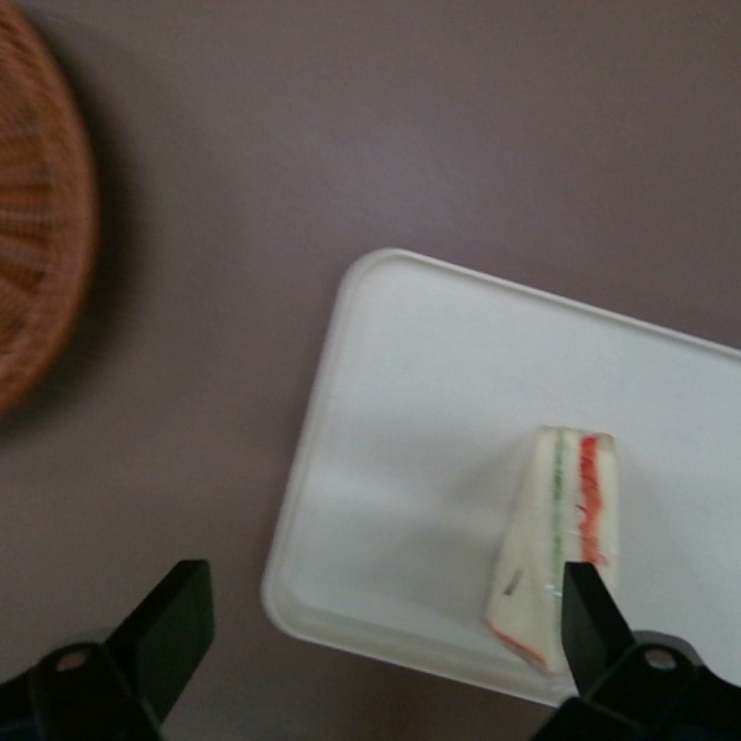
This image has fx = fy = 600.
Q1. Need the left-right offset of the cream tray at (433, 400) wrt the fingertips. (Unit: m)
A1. right: 0.011

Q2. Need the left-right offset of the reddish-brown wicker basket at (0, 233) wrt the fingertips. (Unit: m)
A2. left: 0.252

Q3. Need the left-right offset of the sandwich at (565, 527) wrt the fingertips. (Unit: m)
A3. right: 0.088

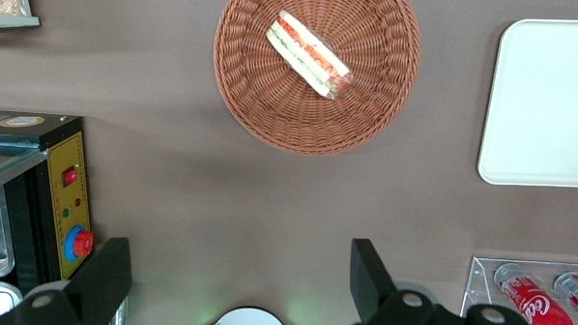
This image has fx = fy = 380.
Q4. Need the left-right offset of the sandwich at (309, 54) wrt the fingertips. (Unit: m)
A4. right: 0.065

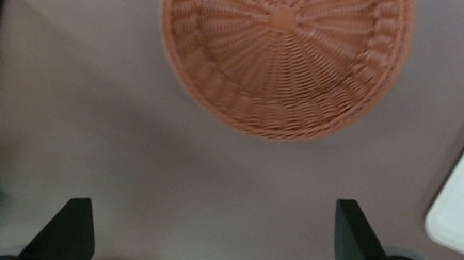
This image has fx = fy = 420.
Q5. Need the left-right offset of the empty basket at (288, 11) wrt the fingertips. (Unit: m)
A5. right: 0.065

